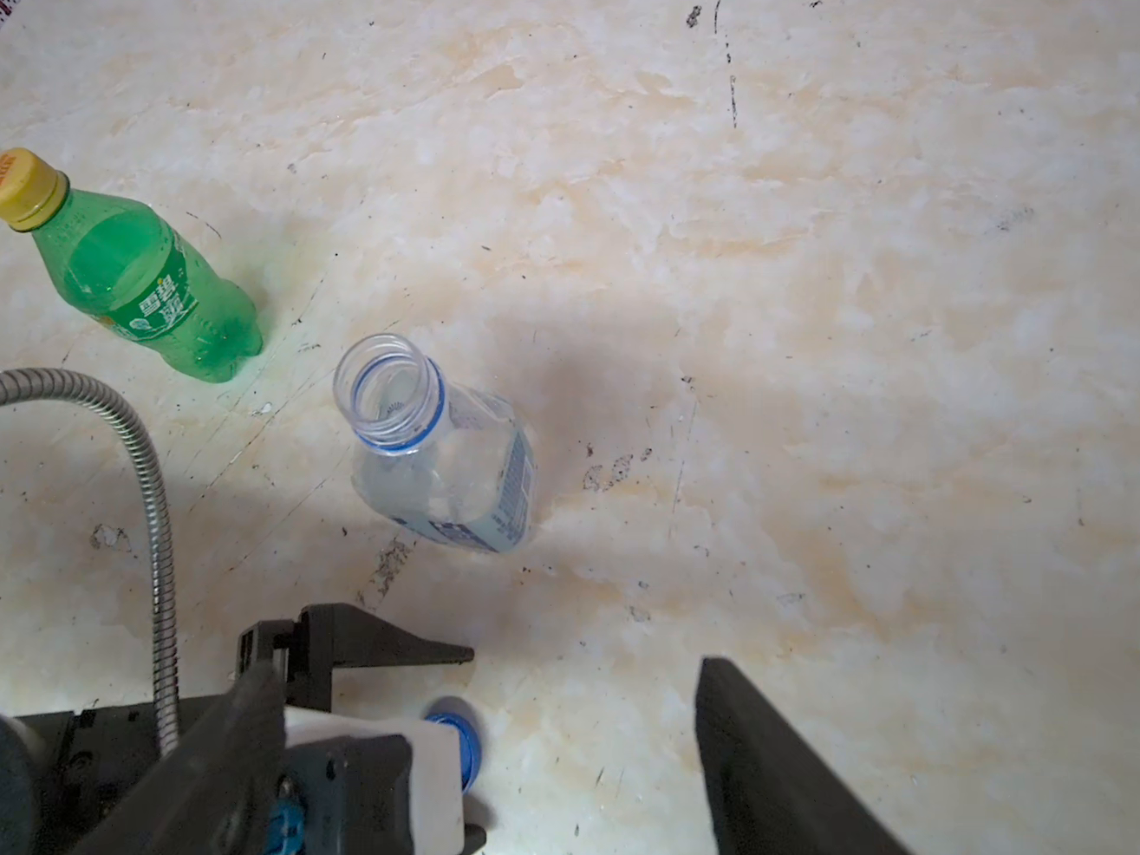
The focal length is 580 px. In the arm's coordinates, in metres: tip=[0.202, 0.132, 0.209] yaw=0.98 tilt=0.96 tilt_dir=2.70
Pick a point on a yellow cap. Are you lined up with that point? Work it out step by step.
Yellow cap: pixel (20, 187)
Spot straight below the gripper: (585, 700)
Error right in the image ≈ -0.221 m
Error up in the image ≈ 0.183 m
Image right, in the arm's axes = (cos(yaw), sin(yaw)) = (cos(0.98), sin(0.98)) = (0.557, 0.830)
Image up, in the arm's axes = (-sin(yaw), cos(yaw)) = (-0.830, 0.557)
Move = error right * image right + error up * image up = -0.221 * (0.557, 0.830) + 0.183 * (-0.830, 0.557) = (-0.275, -0.081) m
Target = tip + move = (0.202, 0.132) + (-0.275, -0.081) = (-0.073, 0.051) m
Length of the move = sqrt((-0.275)^2 + (-0.081)^2) = 0.287 m
Lined up (within 0.02 m)? 0.287 >= 0.02, so no
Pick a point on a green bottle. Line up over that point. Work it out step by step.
Green bottle: pixel (130, 274)
Spot straight below the gripper: (585, 700)
Error right in the image ≈ -0.210 m
Error up in the image ≈ 0.176 m
Image right, in the arm's axes = (cos(yaw), sin(yaw)) = (cos(0.98), sin(0.98)) = (0.557, 0.830)
Image up, in the arm's axes = (-sin(yaw), cos(yaw)) = (-0.830, 0.557)
Move = error right * image right + error up * image up = -0.210 * (0.557, 0.830) + 0.176 * (-0.830, 0.557) = (-0.263, -0.076) m
Target = tip + move = (0.202, 0.132) + (-0.263, -0.076) = (-0.061, 0.056) m
Length of the move = sqrt((-0.263)^2 + (-0.076)^2) = 0.274 m
Lined up already (within 0.02 m)? 0.274 >= 0.02, so no
